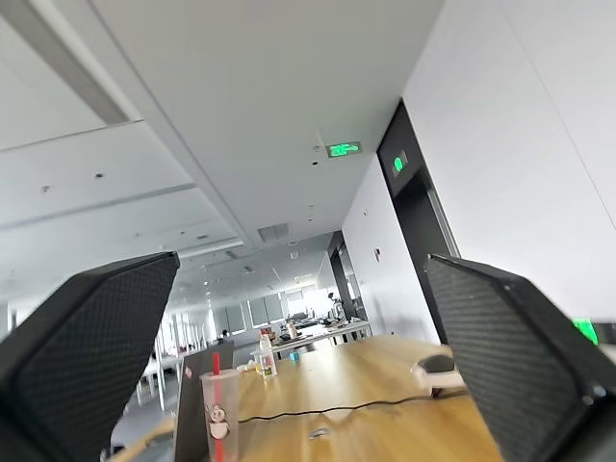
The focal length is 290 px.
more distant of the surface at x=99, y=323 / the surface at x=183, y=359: The surface at x=183, y=359
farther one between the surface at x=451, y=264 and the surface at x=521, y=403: The surface at x=451, y=264
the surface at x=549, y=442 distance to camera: 4.9 centimetres
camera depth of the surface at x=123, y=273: 7.0 centimetres
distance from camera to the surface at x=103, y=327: 6.2 centimetres
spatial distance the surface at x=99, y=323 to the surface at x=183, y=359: 58.1 centimetres
